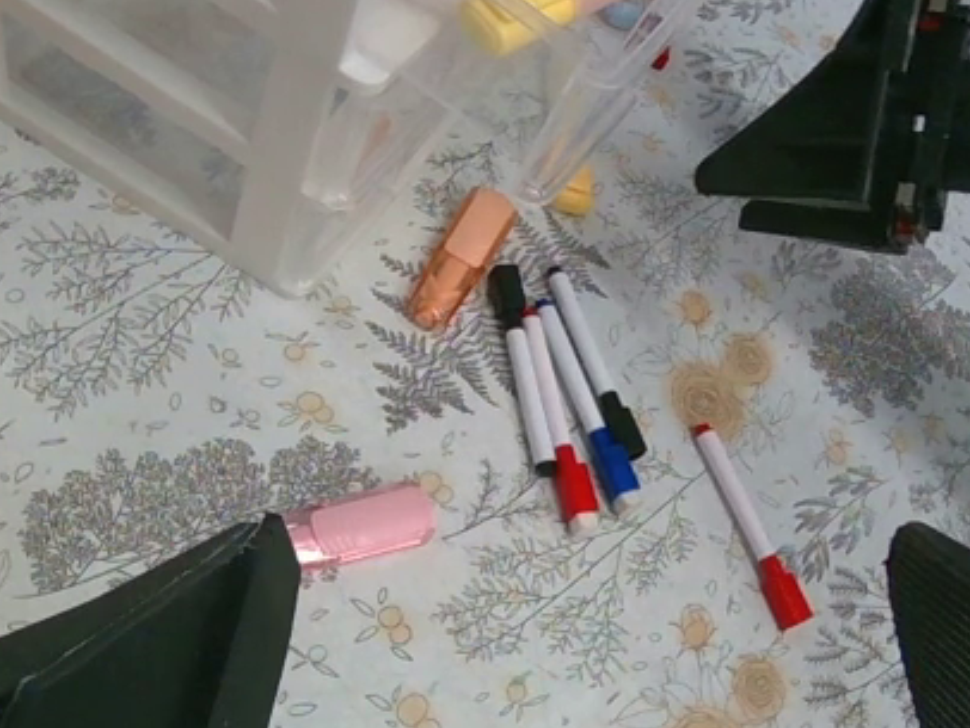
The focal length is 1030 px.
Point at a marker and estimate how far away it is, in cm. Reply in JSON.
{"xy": [782, 585], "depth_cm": 47.5}
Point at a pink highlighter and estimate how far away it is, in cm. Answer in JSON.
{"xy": [366, 526], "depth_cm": 40.1}
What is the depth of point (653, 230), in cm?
55.6
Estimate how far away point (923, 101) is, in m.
0.423
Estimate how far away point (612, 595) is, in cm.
44.8
